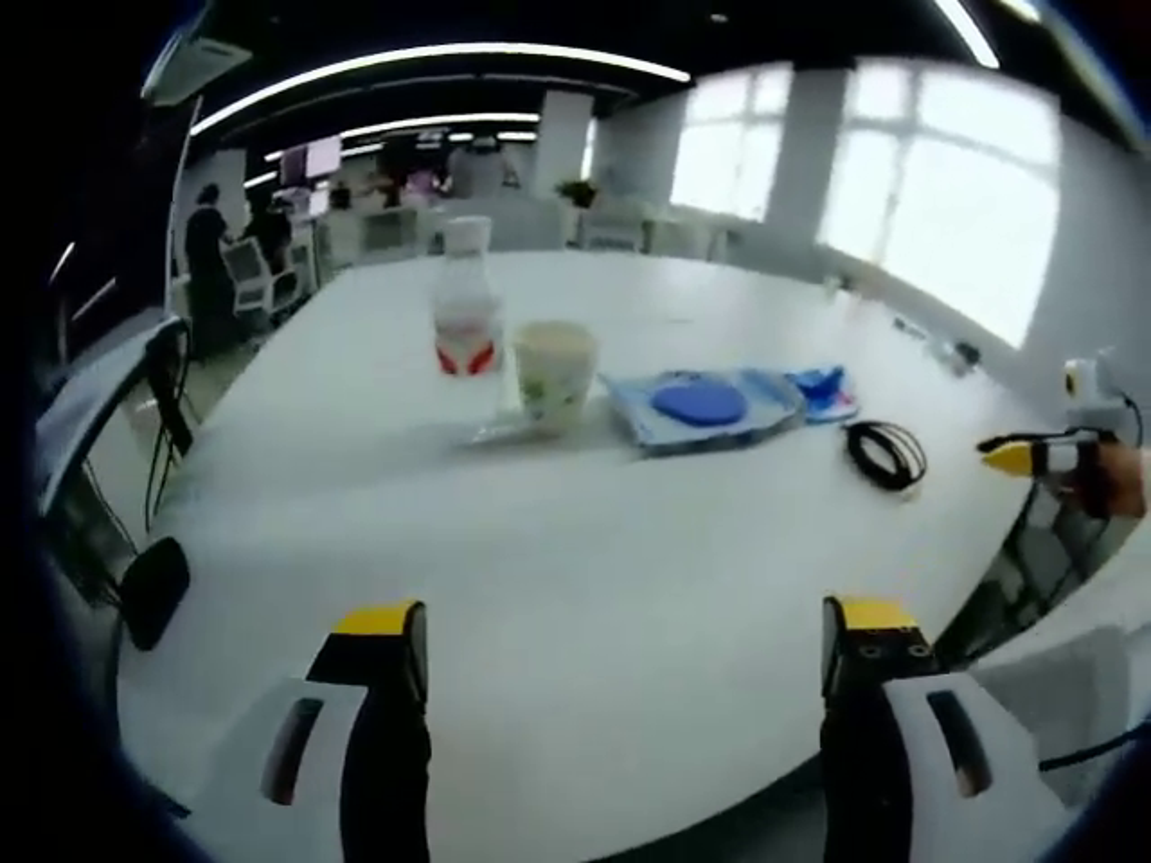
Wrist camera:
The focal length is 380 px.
left or right: which way does the bottle go to reach the blue disc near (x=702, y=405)?
=> right
From where the camera sits, is the blue disc closer or farther than the bottle?
=> farther
Estimate the width of the pale paper cup: is it below 1 inch?
=> No.
